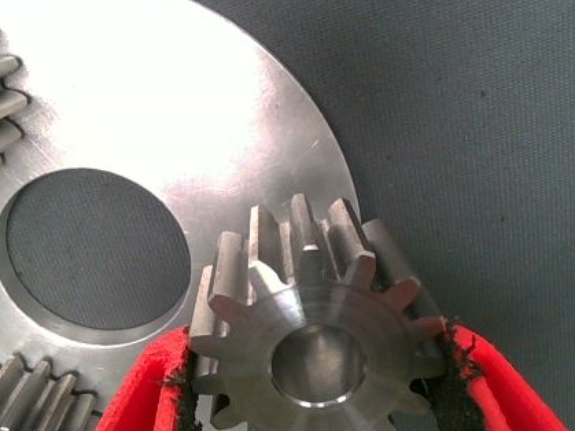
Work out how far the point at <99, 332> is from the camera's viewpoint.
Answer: Close to 146 millimetres.
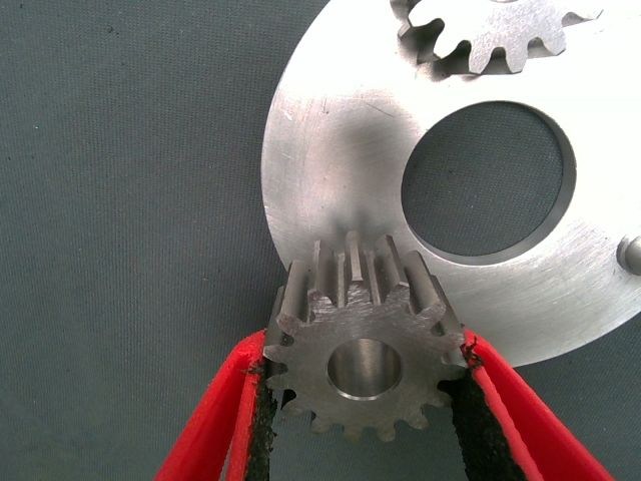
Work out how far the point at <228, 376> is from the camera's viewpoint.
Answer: Close to 74 millimetres.
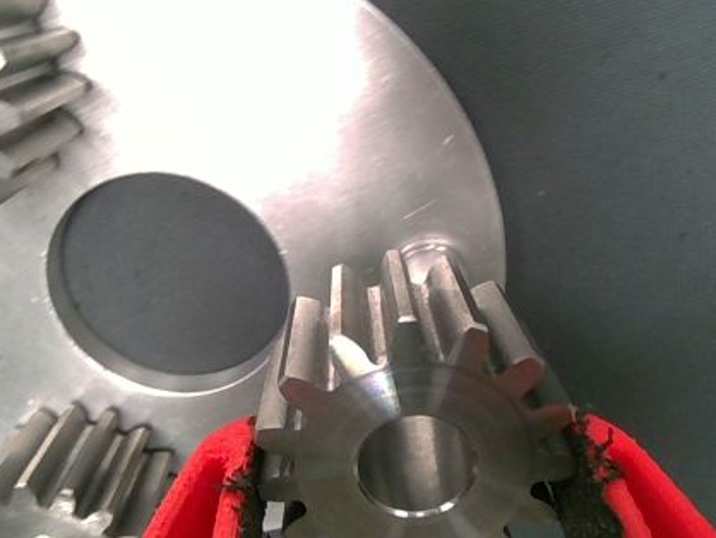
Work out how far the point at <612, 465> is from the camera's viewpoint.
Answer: Close to 77 millimetres.
